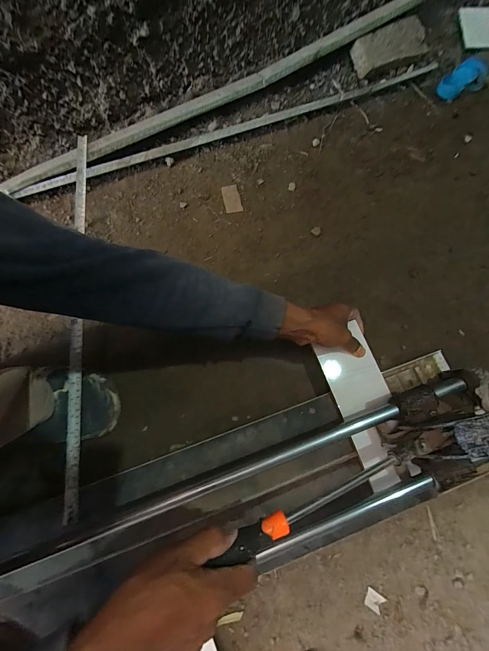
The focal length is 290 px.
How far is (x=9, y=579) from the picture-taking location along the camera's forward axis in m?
0.398

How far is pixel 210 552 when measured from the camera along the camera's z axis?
263 millimetres

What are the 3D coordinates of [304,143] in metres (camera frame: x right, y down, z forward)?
(0.140, -0.424, 0.674)

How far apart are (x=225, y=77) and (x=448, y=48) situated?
2.018 ft

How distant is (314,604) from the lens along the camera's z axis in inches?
17.14

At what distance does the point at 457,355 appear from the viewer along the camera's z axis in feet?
1.806

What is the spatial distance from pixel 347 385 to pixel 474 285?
36.9 cm

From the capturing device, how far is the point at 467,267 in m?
0.603

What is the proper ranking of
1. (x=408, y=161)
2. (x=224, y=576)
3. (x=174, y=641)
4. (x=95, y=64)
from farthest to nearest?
1. (x=408, y=161)
2. (x=95, y=64)
3. (x=224, y=576)
4. (x=174, y=641)

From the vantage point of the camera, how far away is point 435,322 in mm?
568

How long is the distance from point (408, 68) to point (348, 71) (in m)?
0.164

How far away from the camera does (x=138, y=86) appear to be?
0.609 m

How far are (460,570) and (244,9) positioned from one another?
3.435 ft

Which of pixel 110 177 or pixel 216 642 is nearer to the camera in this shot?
pixel 216 642

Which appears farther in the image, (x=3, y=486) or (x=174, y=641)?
(x=3, y=486)

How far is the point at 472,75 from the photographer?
763 mm

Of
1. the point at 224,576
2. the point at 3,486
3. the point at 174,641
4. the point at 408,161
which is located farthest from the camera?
the point at 408,161

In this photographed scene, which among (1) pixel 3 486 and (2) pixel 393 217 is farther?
(2) pixel 393 217

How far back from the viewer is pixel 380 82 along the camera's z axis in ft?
2.354

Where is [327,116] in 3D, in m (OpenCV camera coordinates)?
(0.198, -0.500, 0.694)

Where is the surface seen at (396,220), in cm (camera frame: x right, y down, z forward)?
(33.4, -23.1, 63.7)

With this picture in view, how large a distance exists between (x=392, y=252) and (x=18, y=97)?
779 mm

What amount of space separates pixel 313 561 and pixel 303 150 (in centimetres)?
80.9
